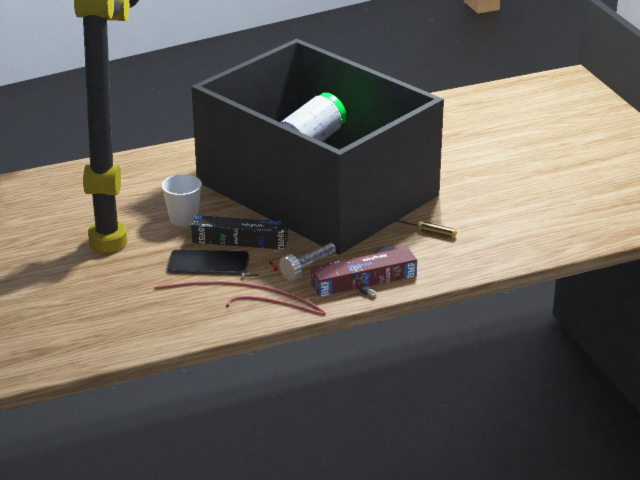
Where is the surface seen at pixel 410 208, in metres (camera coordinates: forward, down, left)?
(2.959, -0.063, -0.180)

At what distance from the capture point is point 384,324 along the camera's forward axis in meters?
3.893

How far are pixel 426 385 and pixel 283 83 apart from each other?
0.943 metres

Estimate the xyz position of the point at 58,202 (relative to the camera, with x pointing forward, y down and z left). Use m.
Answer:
(3.000, -0.076, 0.527)

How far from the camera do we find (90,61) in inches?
105.78

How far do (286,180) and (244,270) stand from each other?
20.3 cm

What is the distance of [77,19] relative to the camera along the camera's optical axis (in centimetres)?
506.2

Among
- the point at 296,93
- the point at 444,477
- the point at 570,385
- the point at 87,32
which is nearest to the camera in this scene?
the point at 87,32

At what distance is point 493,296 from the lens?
3.998 m

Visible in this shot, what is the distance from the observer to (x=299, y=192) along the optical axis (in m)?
2.844

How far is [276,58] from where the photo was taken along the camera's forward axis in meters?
3.087

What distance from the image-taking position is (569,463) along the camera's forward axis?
3.437 meters

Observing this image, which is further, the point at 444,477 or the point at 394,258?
the point at 444,477

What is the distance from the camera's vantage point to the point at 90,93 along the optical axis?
8.897 feet

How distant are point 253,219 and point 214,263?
5.06 inches

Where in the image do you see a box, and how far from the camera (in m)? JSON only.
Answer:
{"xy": [363, 271], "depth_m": 2.726}

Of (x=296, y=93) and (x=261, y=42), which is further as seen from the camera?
(x=261, y=42)

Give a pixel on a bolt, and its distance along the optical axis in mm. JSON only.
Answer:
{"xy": [295, 264], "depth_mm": 2738}

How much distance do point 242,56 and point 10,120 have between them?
870mm
